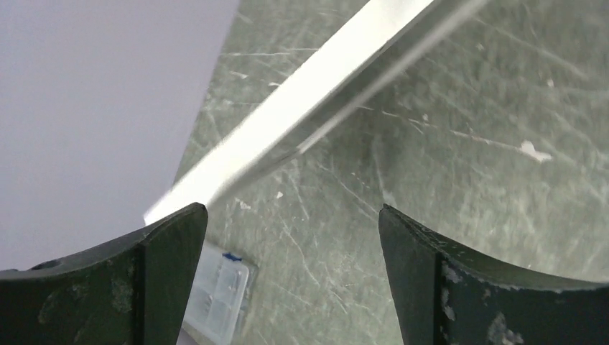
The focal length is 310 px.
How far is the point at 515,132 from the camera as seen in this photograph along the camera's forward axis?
0.37m

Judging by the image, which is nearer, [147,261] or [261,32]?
[147,261]

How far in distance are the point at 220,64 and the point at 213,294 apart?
0.45m

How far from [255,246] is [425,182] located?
301 millimetres

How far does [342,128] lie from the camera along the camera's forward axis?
1.603 feet

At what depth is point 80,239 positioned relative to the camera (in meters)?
0.57

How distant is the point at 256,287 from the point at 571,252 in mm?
435

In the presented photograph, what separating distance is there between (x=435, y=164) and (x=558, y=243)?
0.513 feet

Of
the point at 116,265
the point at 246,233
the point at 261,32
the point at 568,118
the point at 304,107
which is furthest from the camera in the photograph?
the point at 261,32

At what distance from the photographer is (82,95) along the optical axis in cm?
48.9

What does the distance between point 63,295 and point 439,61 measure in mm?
474

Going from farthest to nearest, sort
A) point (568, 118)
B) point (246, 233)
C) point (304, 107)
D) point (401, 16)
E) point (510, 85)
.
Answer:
point (246, 233), point (510, 85), point (568, 118), point (304, 107), point (401, 16)

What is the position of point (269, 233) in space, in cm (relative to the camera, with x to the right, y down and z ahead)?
(-5.8, 10.0, 53.0)

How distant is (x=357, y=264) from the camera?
17.64 inches

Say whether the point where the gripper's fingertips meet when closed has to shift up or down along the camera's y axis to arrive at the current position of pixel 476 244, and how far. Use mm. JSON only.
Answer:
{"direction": "down", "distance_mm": 68}

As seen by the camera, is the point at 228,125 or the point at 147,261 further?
the point at 228,125

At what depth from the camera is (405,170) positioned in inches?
17.00

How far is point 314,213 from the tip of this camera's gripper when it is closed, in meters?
0.35

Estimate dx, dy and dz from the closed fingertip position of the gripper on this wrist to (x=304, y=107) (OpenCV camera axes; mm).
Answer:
(7, -54, 21)

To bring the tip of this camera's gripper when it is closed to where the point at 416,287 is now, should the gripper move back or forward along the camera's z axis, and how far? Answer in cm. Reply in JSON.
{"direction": "back", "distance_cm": 4.9}

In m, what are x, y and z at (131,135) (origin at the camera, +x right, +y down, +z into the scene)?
(-0.320, -0.073, 0.574)

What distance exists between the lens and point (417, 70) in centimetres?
44.3

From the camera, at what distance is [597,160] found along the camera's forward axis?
0.33m

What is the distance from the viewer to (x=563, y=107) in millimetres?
353

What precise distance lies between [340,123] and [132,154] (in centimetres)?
39.9

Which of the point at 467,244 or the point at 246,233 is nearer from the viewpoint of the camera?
the point at 467,244

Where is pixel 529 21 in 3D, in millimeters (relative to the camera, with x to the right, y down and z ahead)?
(281, -190, 381)
